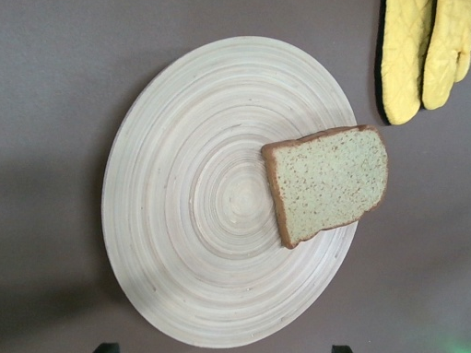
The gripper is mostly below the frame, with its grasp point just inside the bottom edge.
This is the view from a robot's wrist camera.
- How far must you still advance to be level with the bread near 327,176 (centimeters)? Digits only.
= 23
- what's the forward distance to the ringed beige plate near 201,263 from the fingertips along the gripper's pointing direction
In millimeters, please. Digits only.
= 185
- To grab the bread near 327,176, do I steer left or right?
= right
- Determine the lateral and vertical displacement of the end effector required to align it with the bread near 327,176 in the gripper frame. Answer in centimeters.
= 9 to the right and 9 up
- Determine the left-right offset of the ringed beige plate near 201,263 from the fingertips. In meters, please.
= 0.04 to the left
